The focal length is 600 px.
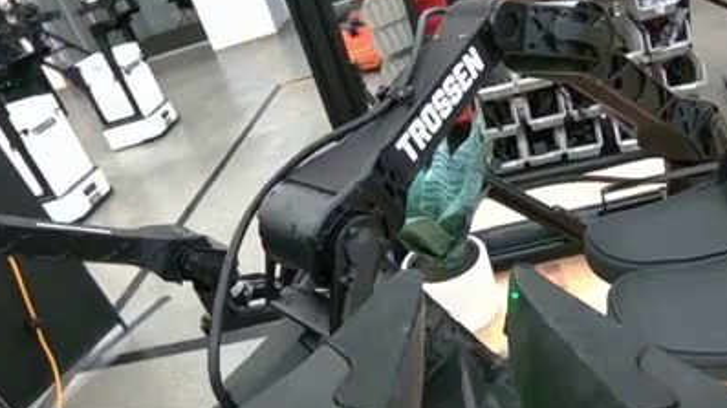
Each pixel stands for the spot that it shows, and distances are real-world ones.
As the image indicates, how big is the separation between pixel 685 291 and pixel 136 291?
2695 mm

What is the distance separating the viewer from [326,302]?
14.03 inches

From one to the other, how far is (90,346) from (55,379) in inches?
7.15

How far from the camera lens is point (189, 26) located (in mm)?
5666

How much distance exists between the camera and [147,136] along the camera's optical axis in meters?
4.811

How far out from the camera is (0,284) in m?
2.093

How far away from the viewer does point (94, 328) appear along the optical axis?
93.96 inches

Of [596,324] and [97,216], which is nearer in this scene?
[596,324]

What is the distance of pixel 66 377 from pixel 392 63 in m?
1.848

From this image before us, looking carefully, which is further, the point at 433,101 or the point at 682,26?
the point at 682,26

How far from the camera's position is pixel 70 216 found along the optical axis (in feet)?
12.120

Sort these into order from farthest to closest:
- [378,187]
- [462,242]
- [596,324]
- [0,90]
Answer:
1. [0,90]
2. [462,242]
3. [378,187]
4. [596,324]

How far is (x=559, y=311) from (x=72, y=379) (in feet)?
8.365

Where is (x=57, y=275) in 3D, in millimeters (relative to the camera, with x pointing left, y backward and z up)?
(1132, -2281, -264)

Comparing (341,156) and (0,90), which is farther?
(0,90)

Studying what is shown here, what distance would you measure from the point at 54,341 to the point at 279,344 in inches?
86.54

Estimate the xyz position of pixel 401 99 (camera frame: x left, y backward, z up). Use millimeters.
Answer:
(-25, -372, 66)

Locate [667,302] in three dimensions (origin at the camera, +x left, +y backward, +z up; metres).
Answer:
(-0.188, -0.351, -0.061)

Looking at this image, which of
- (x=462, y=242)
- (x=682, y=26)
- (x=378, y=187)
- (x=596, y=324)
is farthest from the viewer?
(x=682, y=26)

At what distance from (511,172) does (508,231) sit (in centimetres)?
171.9

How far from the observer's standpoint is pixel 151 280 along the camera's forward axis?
279.6 cm

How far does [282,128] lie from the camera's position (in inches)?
158.47

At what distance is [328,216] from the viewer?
33.5 cm
